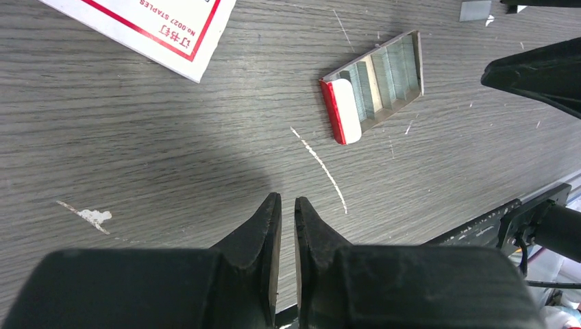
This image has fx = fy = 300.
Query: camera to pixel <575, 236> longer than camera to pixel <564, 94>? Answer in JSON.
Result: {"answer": true}
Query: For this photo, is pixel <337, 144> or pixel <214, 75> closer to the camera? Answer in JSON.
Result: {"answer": "pixel <214, 75>"}
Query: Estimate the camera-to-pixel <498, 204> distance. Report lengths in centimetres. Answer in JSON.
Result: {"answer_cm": 34.8}
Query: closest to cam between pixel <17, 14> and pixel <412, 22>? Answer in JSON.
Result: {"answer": "pixel <17, 14>"}
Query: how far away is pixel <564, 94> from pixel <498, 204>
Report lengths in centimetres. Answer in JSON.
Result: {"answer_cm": 26.9}
